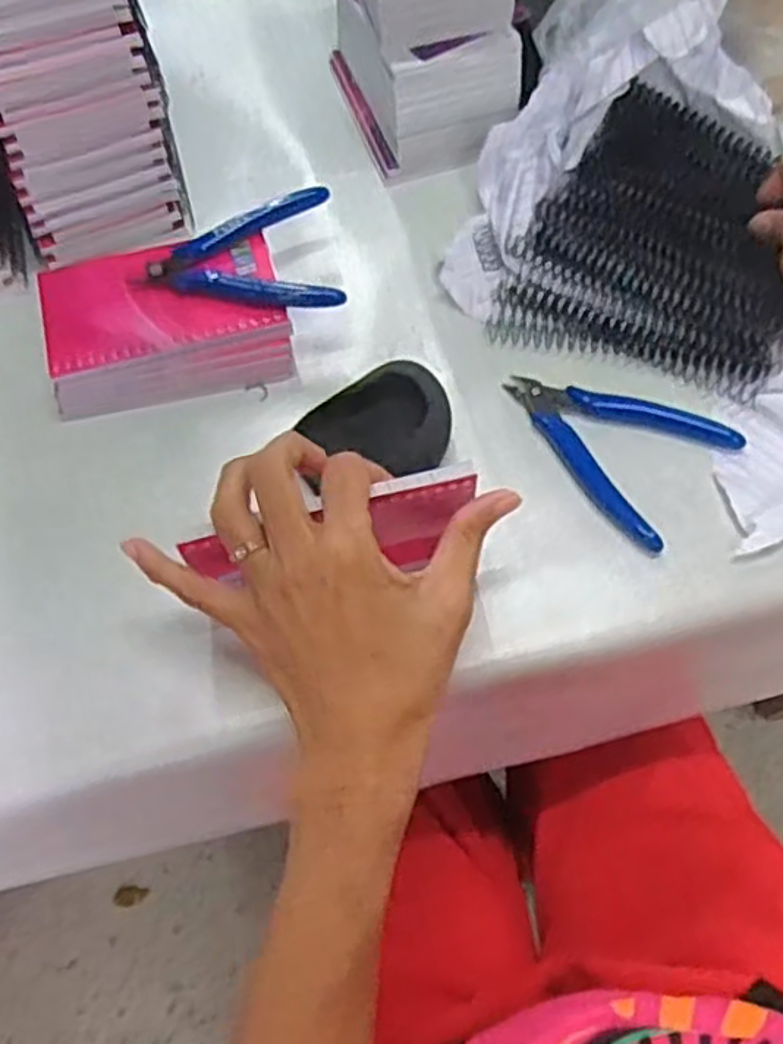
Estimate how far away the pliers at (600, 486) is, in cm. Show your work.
Edge pixels: (503, 385), (746, 442)
Actual size across the line of sight ≈ 13.7 cm
Size in the image = √((746 − 503)² + (442 − 385)²) = 250 px
Focal length ≈ 890 px
Distance = focal length × actual size ÷ size in the image = 890 × 13.7 ÷ 250 = 48.8 cm
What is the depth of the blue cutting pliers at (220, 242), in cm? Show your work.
Edge pixels: (139, 280), (329, 191)
Actual size across the line of sight ≈ 12.0 cm
Size in the image = √((329 − 139)² + (280 − 191)²) = 210 px
Distance = focal length × actual size ÷ size in the image = 890 × 12.0 ÷ 210 = 50.9 cm
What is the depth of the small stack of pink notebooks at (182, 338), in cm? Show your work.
Edge pixels: (46, 359), (289, 315)
Actual size across the line of sight ≈ 14.3 cm
Size in the image = √((289 − 46)² + (359 − 315)²) = 247 px
Distance = focal length × actual size ÷ size in the image = 890 × 14.3 ÷ 247 = 51.5 cm
